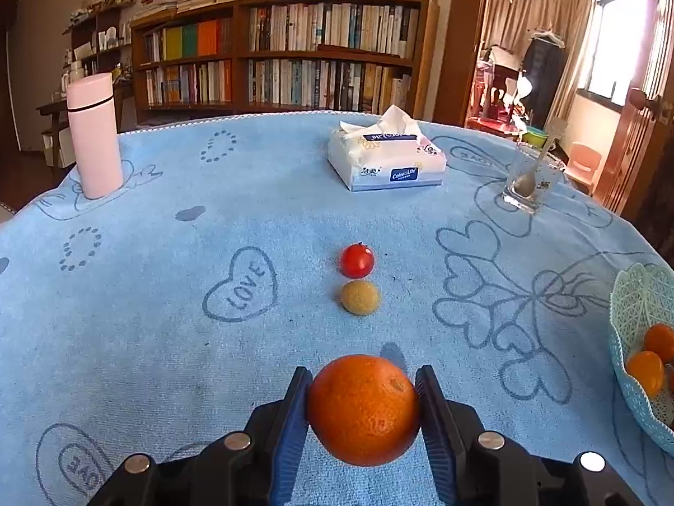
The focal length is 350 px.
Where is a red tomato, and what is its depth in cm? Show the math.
Location: (356, 260)
Edge pixels: (338, 261), (374, 261)
Span in pixels = 374 − 338 = 36 px
True span ≈ 2.8 cm
Depth = focal length × true span / span in pixels = 350 × 2.8 / 36 = 27.2 cm
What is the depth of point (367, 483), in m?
0.163
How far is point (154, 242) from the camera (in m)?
0.277
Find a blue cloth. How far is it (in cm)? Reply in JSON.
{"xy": [144, 366], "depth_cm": 19.2}
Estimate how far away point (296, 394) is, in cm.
9.8
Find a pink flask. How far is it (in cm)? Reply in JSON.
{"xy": [94, 137], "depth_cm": 29.1}
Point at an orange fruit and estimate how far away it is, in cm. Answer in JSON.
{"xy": [365, 409], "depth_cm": 9.5}
